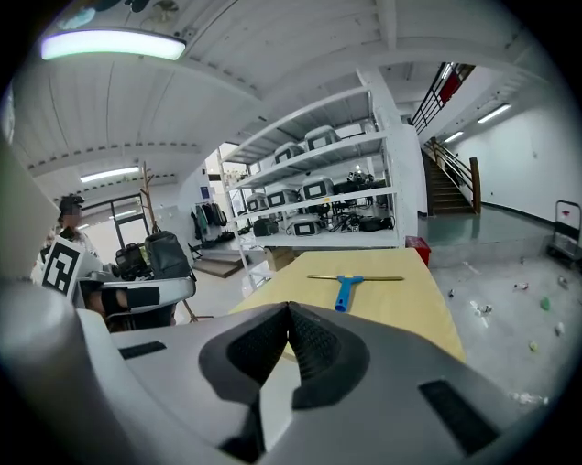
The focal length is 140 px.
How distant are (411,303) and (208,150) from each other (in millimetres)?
3769

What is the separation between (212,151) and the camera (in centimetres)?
258.4

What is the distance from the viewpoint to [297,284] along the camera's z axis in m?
0.51

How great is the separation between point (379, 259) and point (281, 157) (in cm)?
136.2

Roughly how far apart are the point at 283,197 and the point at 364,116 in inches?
51.55

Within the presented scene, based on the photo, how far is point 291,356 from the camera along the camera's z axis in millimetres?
233

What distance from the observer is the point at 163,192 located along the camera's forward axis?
10.543ft

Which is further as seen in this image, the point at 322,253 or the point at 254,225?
the point at 254,225

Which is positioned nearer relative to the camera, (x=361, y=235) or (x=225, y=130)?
(x=361, y=235)

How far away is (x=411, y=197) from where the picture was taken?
3.645 feet

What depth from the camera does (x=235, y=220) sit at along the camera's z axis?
1.82 m

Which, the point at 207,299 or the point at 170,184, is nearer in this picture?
the point at 207,299

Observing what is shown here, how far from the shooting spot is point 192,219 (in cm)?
393.7

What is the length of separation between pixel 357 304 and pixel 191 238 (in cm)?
488.8

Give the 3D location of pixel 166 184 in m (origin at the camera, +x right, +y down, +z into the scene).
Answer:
(-3.813, -1.494, 3.272)

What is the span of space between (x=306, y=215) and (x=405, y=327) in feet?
4.63

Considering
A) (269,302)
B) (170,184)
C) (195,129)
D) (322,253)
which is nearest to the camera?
(269,302)

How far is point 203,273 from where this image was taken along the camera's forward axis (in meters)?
2.78

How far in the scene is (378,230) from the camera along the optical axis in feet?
4.17

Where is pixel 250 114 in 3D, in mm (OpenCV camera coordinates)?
(-661, -1947, 1841)

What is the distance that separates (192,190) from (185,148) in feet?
6.65

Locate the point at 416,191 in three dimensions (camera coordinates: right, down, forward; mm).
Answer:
(1248, -411, 1073)

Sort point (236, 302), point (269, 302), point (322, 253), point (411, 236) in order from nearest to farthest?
1. point (269, 302)
2. point (322, 253)
3. point (411, 236)
4. point (236, 302)
